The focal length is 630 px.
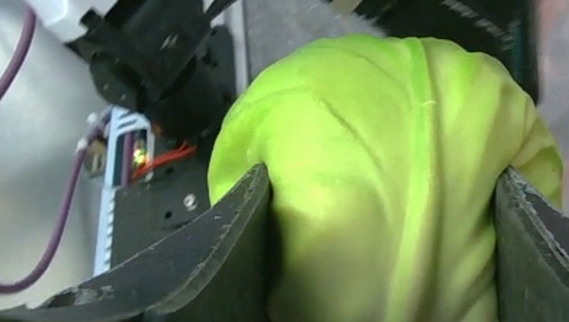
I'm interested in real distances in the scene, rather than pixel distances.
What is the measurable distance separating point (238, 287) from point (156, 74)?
1.162ft

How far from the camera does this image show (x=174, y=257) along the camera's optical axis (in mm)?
95

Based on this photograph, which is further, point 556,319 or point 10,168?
point 10,168

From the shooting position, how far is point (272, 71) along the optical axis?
5.88 inches

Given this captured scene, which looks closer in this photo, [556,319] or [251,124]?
[556,319]

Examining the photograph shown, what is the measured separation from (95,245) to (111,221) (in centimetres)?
2.1

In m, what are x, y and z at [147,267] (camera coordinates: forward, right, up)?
(0.092, -0.018, -0.014)

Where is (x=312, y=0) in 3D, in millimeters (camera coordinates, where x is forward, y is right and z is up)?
(586, 28, 151)

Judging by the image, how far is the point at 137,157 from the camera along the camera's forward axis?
0.551 m

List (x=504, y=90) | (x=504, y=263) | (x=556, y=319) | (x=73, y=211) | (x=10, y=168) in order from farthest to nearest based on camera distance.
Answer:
(x=10, y=168) → (x=73, y=211) → (x=504, y=90) → (x=504, y=263) → (x=556, y=319)

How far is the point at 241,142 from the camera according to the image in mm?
146

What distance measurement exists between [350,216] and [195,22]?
35.5 cm

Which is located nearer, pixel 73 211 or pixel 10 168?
pixel 73 211

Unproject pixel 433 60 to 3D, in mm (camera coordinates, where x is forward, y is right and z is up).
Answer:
(142, 35, 23)

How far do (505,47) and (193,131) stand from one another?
0.335 metres

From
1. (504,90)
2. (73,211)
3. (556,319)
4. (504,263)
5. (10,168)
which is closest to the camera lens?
(556,319)

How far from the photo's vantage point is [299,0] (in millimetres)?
592

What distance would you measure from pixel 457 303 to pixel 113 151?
1.569 ft

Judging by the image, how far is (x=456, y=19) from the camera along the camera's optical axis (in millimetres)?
213

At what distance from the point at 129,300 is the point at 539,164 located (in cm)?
10.1

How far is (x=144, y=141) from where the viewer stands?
558mm

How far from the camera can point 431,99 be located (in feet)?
0.431

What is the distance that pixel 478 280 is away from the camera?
123 millimetres
